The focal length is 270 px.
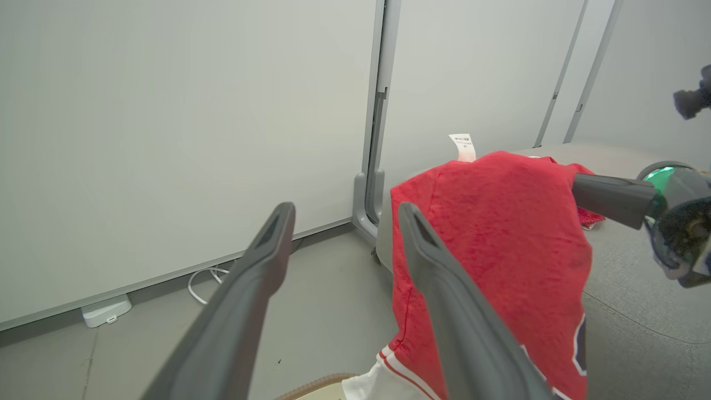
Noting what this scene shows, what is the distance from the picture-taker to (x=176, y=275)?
67.1 centimetres

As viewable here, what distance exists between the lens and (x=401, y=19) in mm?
715

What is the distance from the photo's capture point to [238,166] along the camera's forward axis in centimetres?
64.7

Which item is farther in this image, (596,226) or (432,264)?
(596,226)

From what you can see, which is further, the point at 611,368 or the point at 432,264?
the point at 611,368

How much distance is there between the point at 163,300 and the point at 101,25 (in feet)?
2.019

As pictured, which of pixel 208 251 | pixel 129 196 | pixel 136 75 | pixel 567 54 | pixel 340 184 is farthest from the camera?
pixel 567 54

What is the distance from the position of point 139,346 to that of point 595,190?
31.96 inches

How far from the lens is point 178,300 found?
2.234ft

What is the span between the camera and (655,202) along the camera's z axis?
0.146 meters

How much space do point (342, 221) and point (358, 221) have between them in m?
0.055

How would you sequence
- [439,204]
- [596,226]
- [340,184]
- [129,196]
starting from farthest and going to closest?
[340,184] → [129,196] → [596,226] → [439,204]

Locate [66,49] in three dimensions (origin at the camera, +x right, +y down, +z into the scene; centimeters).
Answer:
(-47.1, -23.1, 41.0)

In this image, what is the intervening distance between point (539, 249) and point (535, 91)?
133.7 centimetres

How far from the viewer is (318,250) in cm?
88.7

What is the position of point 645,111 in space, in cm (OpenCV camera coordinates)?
(115.4, -31.7, 102.3)

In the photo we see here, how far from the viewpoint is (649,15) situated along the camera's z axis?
935 mm

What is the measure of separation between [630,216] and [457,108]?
0.910 metres

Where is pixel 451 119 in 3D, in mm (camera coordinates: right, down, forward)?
(350, -263, 990)

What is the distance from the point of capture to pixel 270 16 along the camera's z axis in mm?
555

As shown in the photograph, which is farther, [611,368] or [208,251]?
[208,251]

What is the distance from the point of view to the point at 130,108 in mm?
490

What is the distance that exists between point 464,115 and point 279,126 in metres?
0.705
